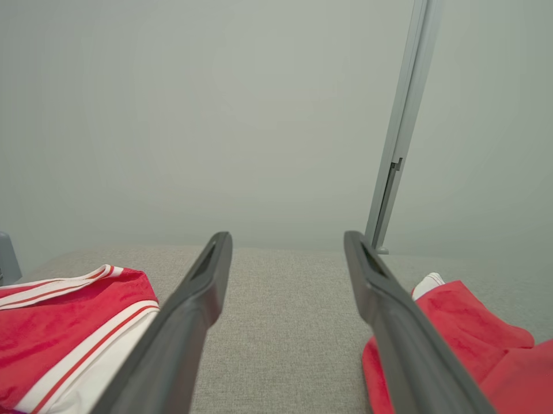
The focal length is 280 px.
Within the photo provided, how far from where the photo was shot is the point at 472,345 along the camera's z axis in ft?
0.769

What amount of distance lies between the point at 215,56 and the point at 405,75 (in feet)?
1.412

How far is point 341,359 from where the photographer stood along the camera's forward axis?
25.7 centimetres

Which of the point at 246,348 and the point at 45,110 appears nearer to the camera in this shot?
the point at 246,348

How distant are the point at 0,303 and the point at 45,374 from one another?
0.328 ft

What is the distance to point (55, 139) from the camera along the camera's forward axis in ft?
2.143

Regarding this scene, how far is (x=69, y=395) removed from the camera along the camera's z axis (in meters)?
0.192

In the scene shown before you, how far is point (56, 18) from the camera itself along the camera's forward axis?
574 millimetres

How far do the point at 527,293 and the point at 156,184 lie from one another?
2.488 feet

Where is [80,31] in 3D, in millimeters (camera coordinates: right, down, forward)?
(-391, -353, 584)

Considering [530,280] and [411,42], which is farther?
[411,42]

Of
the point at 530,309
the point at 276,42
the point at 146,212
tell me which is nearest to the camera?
the point at 530,309

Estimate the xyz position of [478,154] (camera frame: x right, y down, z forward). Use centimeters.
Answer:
(54.2, -14.3, 71.7)

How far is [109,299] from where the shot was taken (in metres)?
0.265

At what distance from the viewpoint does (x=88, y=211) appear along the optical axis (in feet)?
2.348

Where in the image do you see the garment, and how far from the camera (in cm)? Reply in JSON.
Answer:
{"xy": [479, 345], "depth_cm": 23.3}

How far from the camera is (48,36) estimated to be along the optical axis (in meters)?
0.584

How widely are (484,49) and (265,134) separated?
0.553 metres
